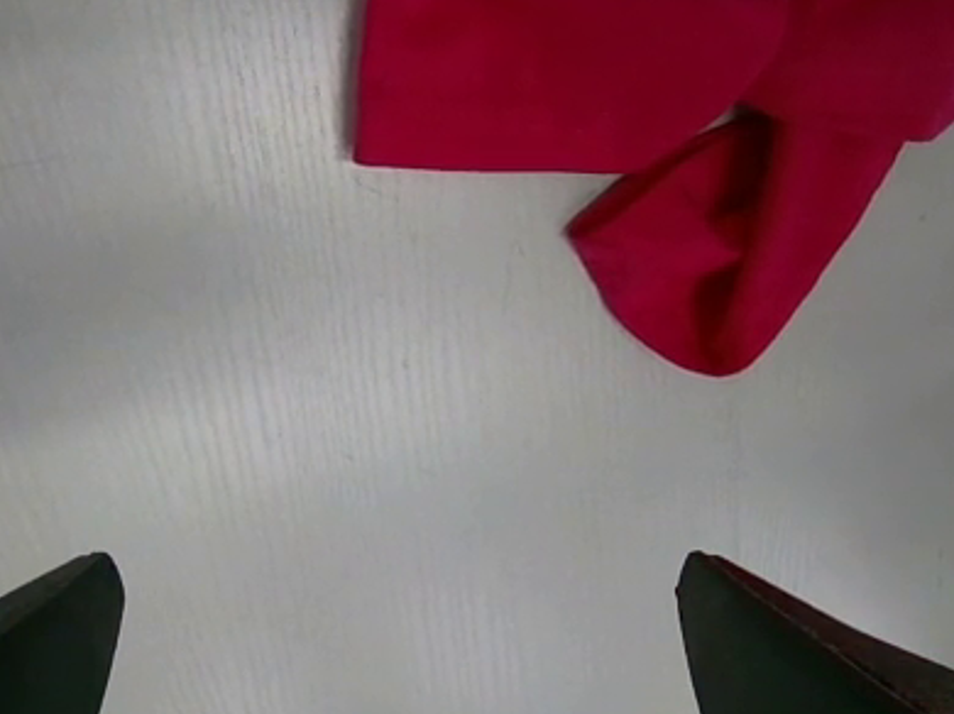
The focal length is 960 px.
<question>Does the TCP fall short of the t-shirt at (695, 57) after 43 cm along its heading?
1) No 2) Yes</question>
<answer>1</answer>
<question>What left-right shift would put the TCP in line with the t-shirt at (695, 57)?
1) right by 8.3 cm 2) left by 8.3 cm</question>
<answer>1</answer>
